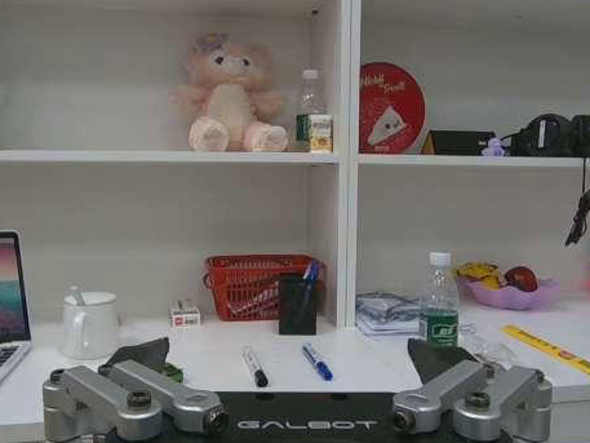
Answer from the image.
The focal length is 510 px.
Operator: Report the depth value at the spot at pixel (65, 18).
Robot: ~107.2 centimetres
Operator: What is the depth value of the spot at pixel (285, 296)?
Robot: ~94.9 centimetres
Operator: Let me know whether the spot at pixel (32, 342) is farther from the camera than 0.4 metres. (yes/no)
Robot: yes
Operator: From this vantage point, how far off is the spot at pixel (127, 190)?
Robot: ~113.0 centimetres
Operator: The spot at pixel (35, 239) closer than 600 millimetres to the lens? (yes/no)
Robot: no
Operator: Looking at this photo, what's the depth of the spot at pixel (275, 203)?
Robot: ~120.8 centimetres
